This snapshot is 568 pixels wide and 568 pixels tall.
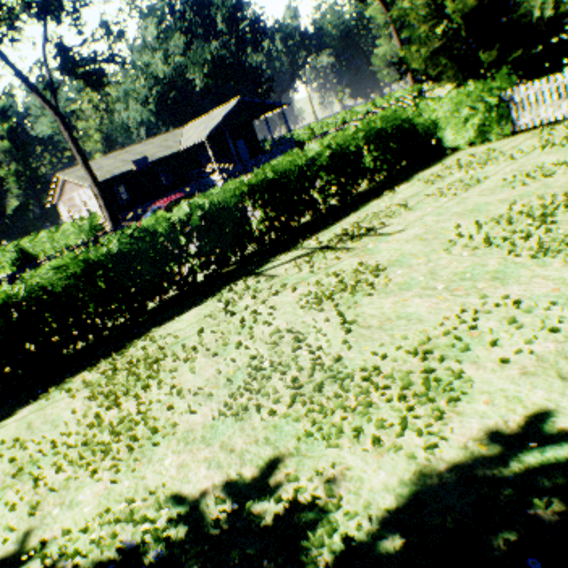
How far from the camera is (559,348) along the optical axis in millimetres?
5441

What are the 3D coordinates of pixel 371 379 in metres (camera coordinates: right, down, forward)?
(0.95, 1.08, 5.98)

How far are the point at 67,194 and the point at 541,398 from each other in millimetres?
51114

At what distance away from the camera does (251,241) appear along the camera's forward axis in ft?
45.9

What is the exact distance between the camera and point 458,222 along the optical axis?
10.6 meters

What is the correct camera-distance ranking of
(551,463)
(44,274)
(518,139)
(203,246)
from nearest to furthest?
(551,463), (44,274), (203,246), (518,139)

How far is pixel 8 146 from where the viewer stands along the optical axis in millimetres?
73650

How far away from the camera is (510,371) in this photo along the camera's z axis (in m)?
5.33

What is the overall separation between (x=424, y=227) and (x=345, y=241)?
1.87m

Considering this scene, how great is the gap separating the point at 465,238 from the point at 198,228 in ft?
21.0

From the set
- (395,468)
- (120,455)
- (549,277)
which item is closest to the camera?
(395,468)

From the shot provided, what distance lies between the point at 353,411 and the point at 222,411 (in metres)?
1.70

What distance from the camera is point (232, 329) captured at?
9.25 m

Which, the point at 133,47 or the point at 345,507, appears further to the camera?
the point at 133,47

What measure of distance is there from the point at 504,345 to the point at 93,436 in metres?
5.28

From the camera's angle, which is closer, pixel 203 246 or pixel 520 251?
pixel 520 251

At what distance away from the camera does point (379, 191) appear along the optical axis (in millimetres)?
16459

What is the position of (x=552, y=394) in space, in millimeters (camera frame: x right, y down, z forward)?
(2285, 964, 4812)

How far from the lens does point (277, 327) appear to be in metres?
8.52

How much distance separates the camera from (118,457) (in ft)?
20.3

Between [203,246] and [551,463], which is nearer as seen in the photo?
[551,463]

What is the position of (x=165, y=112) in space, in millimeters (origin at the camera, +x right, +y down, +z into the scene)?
(-15010, -21354, 63871)

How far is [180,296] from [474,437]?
942cm
